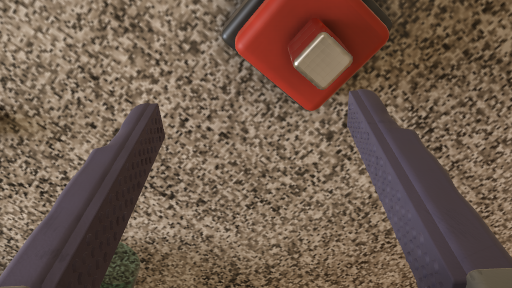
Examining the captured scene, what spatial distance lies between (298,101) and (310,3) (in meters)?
0.07

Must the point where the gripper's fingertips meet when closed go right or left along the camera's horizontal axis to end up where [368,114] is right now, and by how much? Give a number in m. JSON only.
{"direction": "right", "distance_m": 0.042}

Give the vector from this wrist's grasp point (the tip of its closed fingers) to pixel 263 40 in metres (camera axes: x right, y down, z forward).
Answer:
(0.006, -0.053, 0.075)

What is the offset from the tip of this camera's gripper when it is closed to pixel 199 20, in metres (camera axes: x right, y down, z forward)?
(-0.042, -0.081, 0.123)

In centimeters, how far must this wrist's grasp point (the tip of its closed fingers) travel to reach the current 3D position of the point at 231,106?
16.1

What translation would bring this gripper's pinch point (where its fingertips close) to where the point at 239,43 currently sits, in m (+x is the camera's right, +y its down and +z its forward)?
(-0.010, -0.052, 0.079)

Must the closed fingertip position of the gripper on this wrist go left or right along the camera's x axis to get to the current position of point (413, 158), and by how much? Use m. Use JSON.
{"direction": "right", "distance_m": 0.047}

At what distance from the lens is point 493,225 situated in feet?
1.31

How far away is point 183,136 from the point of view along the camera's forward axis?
0.34 meters

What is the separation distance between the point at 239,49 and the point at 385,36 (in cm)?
9.4

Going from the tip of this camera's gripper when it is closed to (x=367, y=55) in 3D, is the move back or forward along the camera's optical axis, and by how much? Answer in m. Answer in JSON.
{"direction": "forward", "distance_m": 0.082}

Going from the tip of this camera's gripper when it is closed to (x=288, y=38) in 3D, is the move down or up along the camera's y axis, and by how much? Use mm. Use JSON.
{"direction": "up", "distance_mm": 54}

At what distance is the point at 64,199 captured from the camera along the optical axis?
10.7 centimetres

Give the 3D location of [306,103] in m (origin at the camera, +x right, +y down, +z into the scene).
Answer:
(0.035, -0.028, 0.266)

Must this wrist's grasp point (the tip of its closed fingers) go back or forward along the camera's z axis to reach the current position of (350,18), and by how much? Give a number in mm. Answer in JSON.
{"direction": "forward", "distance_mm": 69}

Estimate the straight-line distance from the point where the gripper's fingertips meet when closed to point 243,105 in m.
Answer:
0.16

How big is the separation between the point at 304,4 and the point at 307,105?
0.222 ft

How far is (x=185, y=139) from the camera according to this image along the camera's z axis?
0.34 m

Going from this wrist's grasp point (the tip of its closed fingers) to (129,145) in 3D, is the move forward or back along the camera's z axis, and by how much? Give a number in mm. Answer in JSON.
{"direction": "back", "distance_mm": 35}

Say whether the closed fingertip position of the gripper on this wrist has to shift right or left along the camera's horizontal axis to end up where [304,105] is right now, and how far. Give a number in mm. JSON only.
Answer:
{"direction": "right", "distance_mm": 35}
